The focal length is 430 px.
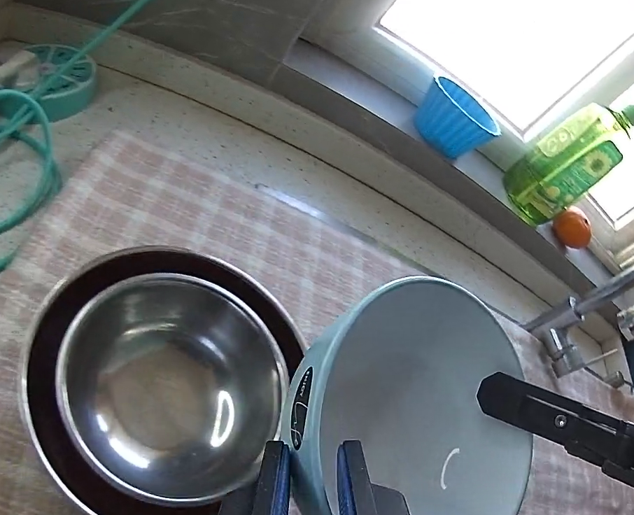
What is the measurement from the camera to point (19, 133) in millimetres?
319

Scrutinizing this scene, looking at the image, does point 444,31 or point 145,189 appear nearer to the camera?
point 145,189

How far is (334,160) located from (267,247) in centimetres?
21.8

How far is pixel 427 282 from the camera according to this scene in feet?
0.492

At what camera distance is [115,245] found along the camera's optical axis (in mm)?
279

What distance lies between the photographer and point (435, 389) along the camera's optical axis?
0.170 meters

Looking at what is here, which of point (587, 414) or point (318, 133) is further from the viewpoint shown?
point (318, 133)

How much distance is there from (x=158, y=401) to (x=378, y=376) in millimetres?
118

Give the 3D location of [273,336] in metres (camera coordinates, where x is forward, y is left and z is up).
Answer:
(0.220, 0.022, -0.041)

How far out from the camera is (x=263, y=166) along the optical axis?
46.6cm

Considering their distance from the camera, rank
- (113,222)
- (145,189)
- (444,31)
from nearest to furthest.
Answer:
(113,222) < (145,189) < (444,31)

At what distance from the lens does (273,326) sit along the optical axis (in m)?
0.223

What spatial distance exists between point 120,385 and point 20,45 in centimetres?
46.8

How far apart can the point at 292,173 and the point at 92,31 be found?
300mm

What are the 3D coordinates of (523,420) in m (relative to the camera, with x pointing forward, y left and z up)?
(0.150, -0.084, -0.062)

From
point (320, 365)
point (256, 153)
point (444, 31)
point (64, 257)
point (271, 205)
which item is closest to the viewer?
point (320, 365)

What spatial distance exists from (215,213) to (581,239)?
575 millimetres

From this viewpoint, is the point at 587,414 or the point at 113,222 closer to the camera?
the point at 587,414

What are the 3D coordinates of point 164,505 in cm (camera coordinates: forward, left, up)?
(14.6, 6.4, -9.9)

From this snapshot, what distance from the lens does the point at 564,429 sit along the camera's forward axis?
0.436 feet

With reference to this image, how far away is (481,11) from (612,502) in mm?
721

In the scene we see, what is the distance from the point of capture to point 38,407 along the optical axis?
0.140 meters

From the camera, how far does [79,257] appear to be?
259mm
